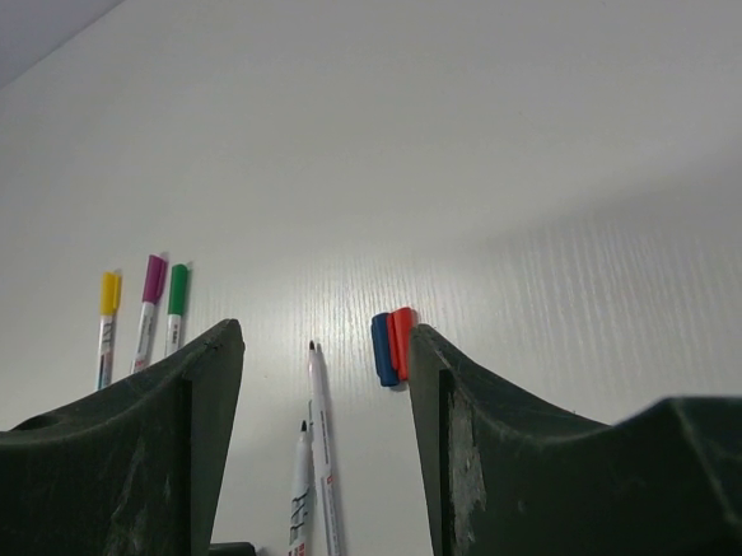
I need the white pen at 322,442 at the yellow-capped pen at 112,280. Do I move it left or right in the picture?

left

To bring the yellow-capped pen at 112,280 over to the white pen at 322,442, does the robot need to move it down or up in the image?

down

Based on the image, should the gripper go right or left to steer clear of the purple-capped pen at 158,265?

right

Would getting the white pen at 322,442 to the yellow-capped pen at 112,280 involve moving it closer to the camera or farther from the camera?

farther

